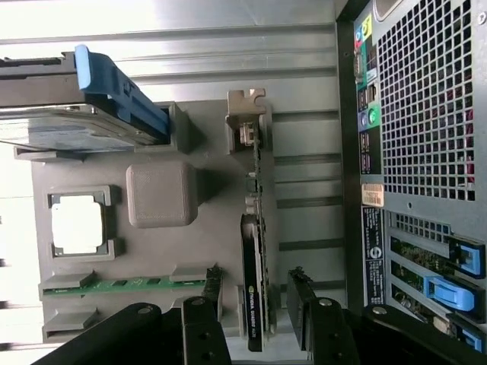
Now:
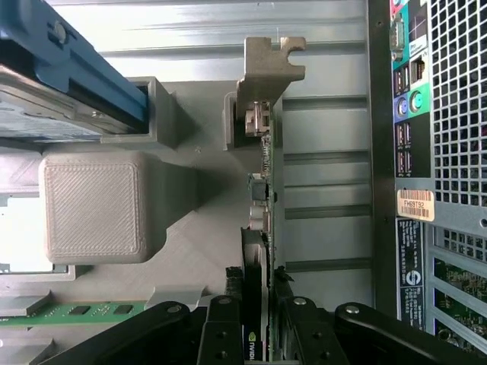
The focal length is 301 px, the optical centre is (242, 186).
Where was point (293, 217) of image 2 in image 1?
[283, 207]
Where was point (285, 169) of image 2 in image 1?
[276, 169]
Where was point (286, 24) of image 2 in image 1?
[274, 53]
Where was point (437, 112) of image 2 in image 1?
[384, 126]
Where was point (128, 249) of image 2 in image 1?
[179, 217]
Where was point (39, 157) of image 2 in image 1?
[80, 164]
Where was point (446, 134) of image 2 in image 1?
[389, 142]
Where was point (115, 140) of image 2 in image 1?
[147, 150]
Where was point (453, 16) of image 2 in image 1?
[390, 58]
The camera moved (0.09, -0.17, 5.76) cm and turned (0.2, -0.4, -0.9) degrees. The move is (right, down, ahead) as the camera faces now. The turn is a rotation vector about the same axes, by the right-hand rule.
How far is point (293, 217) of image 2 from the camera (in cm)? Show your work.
Match in image 1: (283, 207)
Lens distortion: small
Without the rotation = (283, 207) rotated by (-0.2, 0.4, 0.9) degrees = (285, 209)
Disparity in x = 285 − 293 = -8 px, too small to triangulate
Estimated depth ≈ 22.1 cm
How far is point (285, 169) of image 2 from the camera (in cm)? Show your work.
Match in image 1: (276, 169)
Lens distortion: small
Without the rotation = (276, 169) rotated by (-0.2, 0.4, 0.9) degrees = (278, 171)
Disparity in x = 278 − 285 = -7 px, too small to triangulate
Estimated depth ≈ 22.0 cm
